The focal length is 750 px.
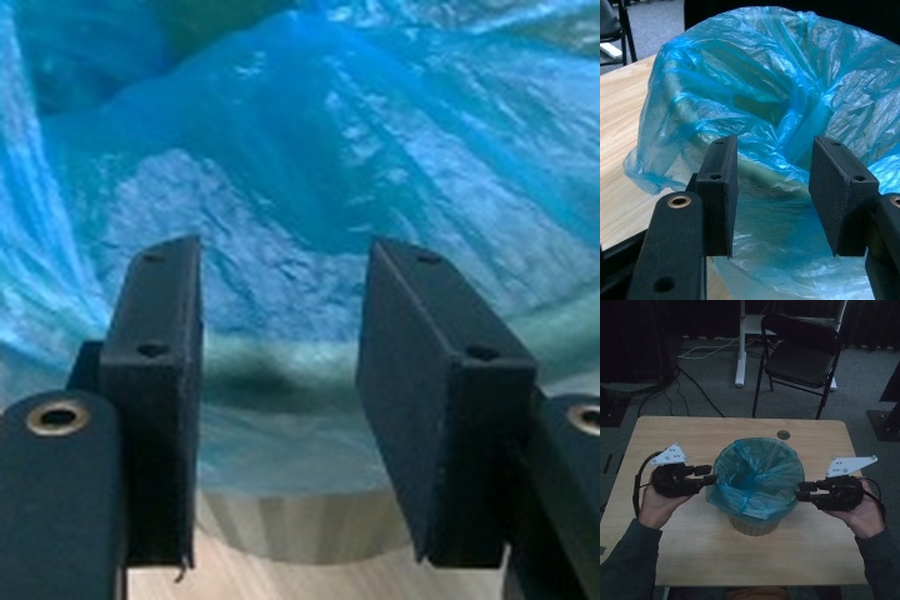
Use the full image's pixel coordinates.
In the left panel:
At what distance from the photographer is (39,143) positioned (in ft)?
0.451

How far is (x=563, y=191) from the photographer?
137 mm

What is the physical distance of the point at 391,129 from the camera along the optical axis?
14.8 cm

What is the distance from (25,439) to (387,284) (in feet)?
0.161

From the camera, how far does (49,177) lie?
135 mm

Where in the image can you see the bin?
[291, 519]

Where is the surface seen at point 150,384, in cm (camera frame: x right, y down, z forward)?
(-1.5, 0.8, 7.2)

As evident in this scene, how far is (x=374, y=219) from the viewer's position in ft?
0.438

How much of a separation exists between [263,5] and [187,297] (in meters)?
0.182

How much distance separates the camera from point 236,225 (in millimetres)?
141

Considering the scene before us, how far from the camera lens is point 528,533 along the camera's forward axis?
74 mm

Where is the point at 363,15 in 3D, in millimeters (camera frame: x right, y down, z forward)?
(16, -72, 189)

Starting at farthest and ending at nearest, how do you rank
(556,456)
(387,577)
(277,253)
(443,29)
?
(387,577) > (443,29) > (277,253) > (556,456)

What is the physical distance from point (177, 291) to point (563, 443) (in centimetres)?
4.3

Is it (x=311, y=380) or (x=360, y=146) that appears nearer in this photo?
(x=311, y=380)

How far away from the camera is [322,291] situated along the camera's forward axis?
121 millimetres

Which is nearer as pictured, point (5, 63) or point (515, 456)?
point (515, 456)

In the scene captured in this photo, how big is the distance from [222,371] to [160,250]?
20mm
